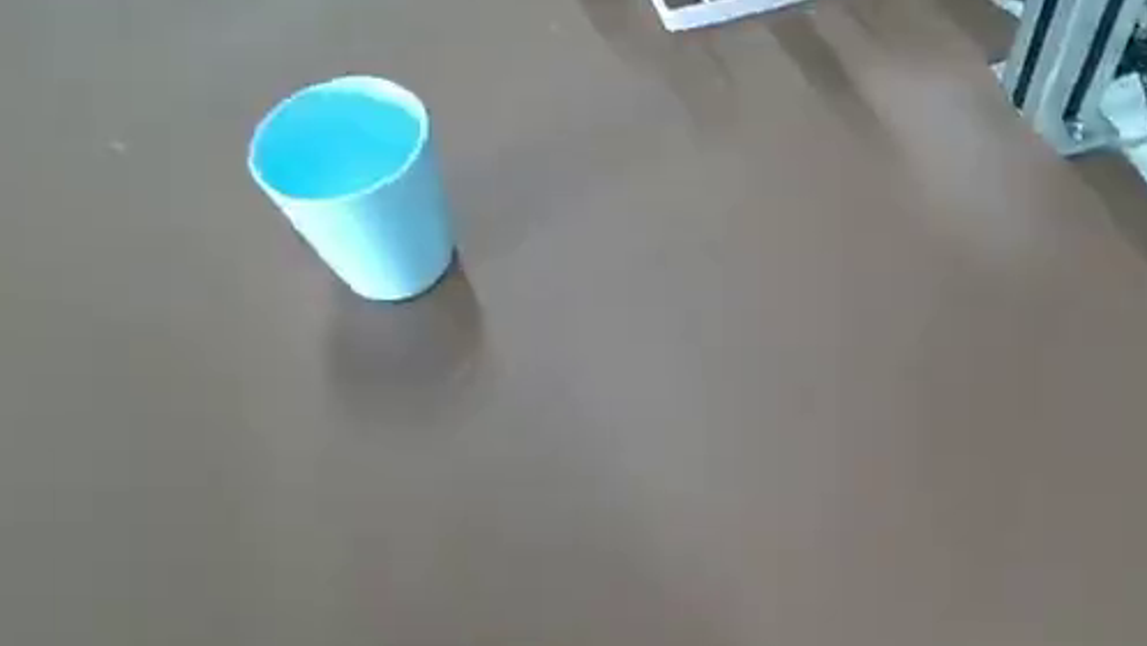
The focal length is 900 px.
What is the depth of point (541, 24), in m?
0.550
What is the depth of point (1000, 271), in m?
0.436
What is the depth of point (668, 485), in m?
0.385
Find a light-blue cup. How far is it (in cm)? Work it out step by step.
Location: (342, 158)
Edge pixels: (298, 93), (444, 269)
Apparent size = sqrt((444 - 298)^2 + (269 - 93)^2) = 229 px
Actual size ≈ 10.1 cm
Distance from the camera = focal length * actual size / apparent size = 900 * 10.1 / 229 = 39.7 cm
